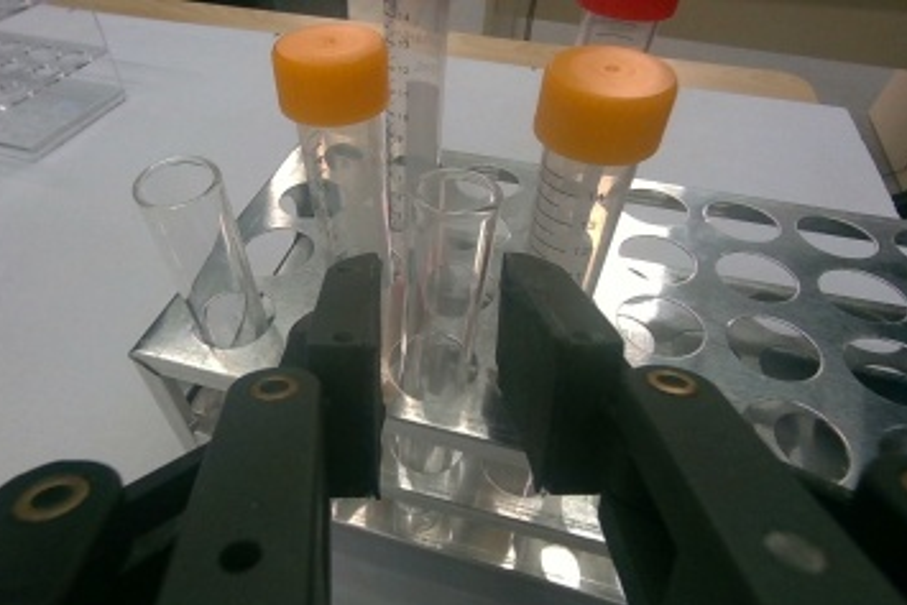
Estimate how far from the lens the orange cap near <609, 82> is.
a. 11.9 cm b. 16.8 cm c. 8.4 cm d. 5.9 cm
c. 8.4 cm
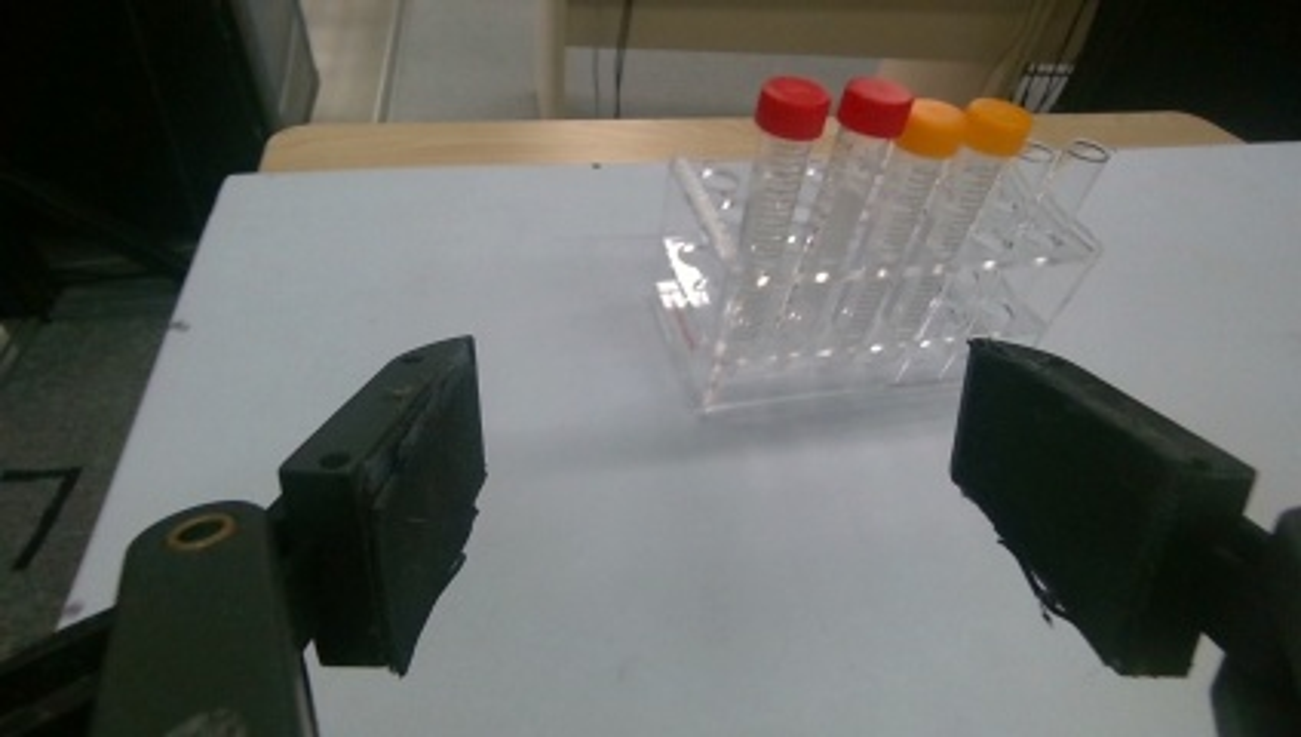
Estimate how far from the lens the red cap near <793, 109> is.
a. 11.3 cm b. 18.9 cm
b. 18.9 cm
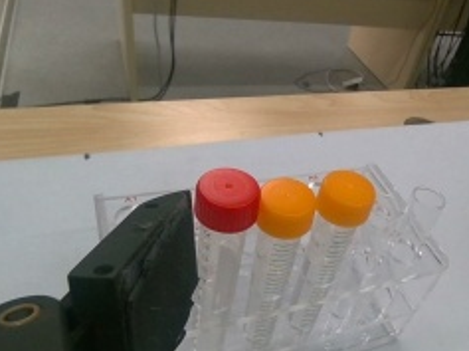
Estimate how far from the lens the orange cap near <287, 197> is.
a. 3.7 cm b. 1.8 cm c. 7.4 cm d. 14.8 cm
d. 14.8 cm
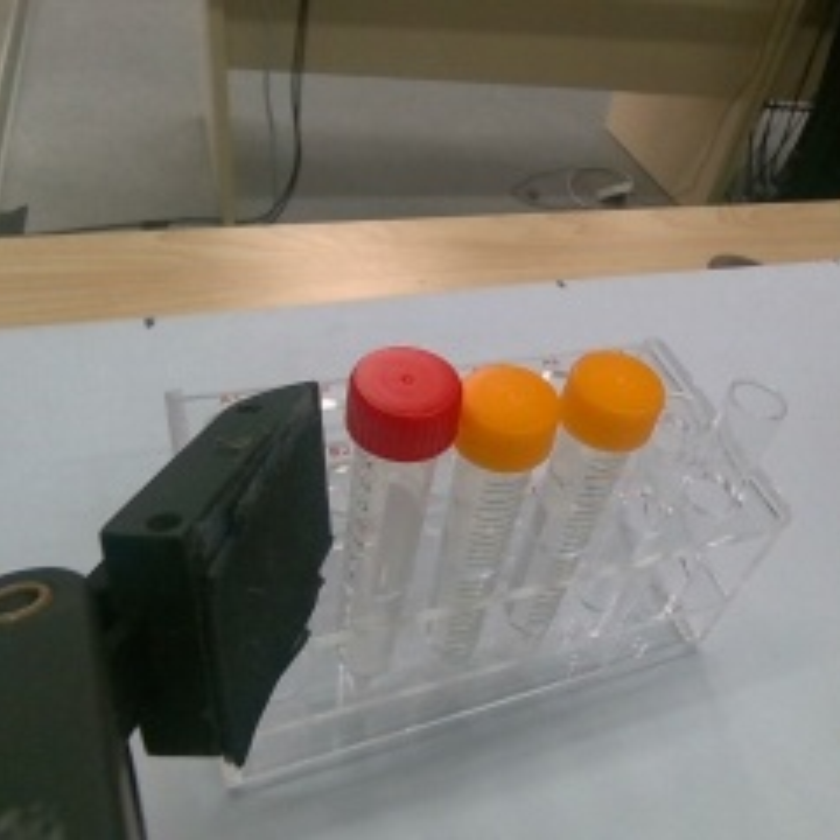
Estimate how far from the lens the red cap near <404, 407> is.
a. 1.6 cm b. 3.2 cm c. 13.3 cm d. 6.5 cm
c. 13.3 cm
